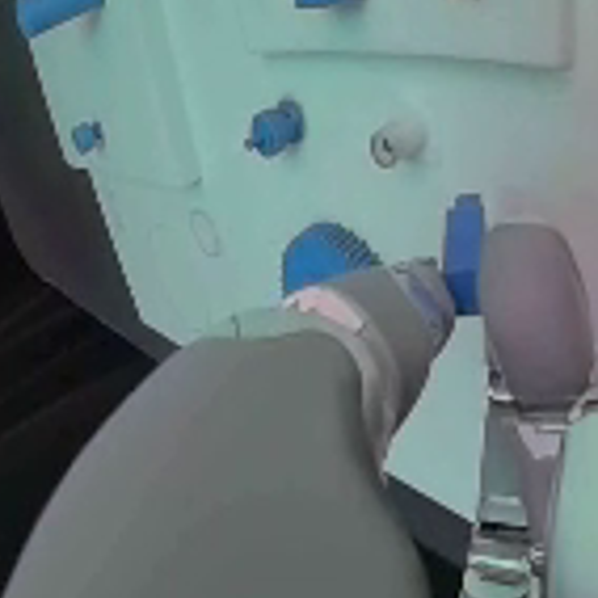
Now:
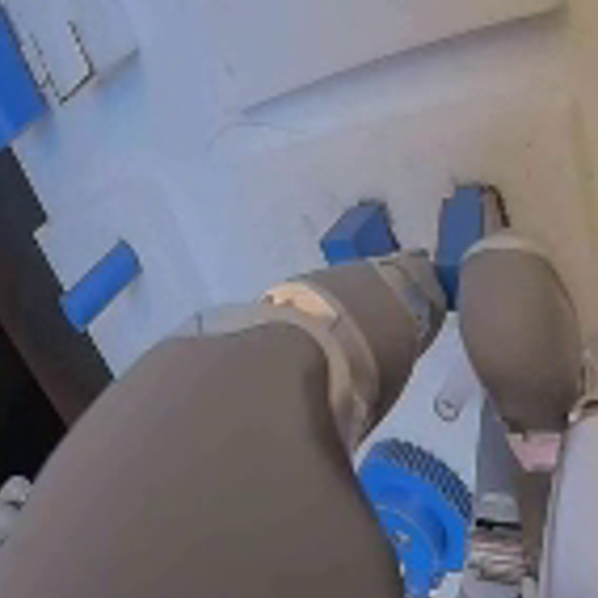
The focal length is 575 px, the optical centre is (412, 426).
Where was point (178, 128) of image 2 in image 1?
out of view
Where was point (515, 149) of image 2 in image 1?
out of view
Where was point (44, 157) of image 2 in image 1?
out of view
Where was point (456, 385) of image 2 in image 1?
[400, 124]
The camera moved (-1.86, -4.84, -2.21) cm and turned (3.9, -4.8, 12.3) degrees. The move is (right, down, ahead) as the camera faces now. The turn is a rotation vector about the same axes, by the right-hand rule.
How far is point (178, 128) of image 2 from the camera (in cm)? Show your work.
In image 1: out of view, so can't triangulate
Estimated depth ≈ 19.6 cm
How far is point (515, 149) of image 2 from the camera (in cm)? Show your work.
In image 1: out of view, so can't triangulate
Estimated depth ≈ 12.8 cm
